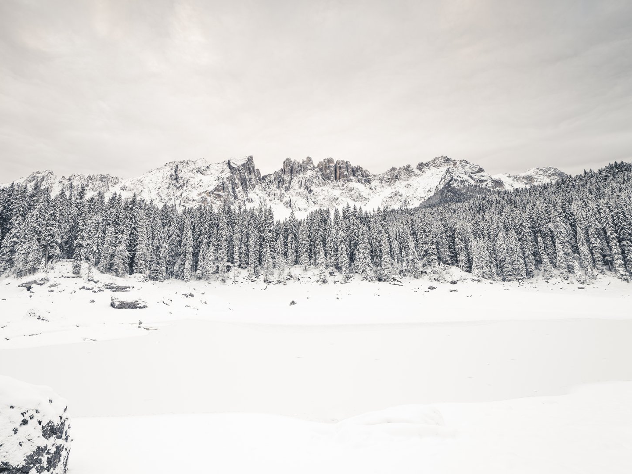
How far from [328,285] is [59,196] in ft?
191

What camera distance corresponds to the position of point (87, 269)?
46.8 meters

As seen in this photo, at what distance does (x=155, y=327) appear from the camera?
26479 millimetres

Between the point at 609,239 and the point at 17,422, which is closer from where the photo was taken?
the point at 17,422

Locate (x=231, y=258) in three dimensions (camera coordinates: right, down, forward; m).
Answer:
(-21.54, 5.47, 71.16)

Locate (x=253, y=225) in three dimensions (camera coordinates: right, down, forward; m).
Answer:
(-16.51, -2.88, 73.34)

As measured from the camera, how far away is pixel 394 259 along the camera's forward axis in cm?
7287

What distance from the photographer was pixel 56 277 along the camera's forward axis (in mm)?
41534

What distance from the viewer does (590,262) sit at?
212 ft

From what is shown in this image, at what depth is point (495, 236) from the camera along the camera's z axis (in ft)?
246

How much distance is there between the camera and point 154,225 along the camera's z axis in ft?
203

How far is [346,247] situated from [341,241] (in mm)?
1868

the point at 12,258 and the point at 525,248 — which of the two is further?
the point at 525,248

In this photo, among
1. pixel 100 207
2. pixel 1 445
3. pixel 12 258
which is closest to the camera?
pixel 1 445

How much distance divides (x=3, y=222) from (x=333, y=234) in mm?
65669

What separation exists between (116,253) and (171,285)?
474 inches

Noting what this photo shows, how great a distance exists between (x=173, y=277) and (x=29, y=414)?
64.2m

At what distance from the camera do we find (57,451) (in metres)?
4.80

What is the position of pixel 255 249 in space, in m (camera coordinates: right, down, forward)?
(-15.15, 2.97, 70.22)

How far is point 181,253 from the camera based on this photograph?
6341cm

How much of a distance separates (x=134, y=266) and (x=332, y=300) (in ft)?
131

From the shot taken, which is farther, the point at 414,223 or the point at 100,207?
the point at 414,223

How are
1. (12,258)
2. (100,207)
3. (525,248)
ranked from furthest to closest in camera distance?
(525,248)
(100,207)
(12,258)
